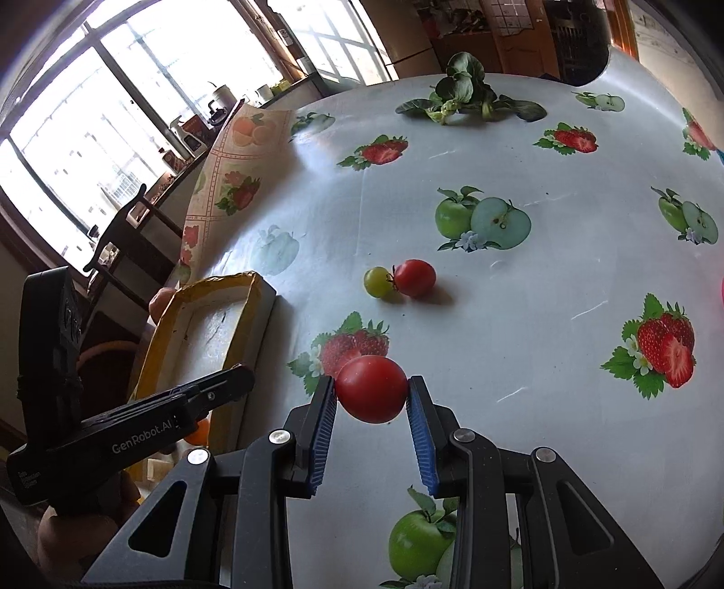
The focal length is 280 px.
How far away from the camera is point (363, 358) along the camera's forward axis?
117 mm

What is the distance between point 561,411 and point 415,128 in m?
0.371

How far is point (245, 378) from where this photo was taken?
17.5cm

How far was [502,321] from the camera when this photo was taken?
0.186 metres

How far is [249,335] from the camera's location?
0.255m

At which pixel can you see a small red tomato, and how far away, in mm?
[414, 277], 213 mm

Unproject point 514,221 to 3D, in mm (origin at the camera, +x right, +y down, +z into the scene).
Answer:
(132, -82, 220)

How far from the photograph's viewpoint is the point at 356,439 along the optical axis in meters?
0.185

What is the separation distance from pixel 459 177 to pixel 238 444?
0.347 metres

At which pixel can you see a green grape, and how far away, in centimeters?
[378,281], 23.3 centimeters

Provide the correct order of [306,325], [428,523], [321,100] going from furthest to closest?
[321,100], [306,325], [428,523]

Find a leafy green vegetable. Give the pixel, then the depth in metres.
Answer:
(461, 91), 0.292 metres

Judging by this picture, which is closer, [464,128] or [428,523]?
[428,523]

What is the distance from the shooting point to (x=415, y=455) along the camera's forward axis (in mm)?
162

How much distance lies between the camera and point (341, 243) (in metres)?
0.293

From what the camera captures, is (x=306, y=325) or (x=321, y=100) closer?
(x=306, y=325)

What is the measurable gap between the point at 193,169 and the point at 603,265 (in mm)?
1475

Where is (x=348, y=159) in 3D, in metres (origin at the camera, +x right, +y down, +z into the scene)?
(-0.029, -0.206, 0.339)

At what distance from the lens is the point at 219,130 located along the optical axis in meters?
1.075

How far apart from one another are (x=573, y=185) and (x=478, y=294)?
167 millimetres
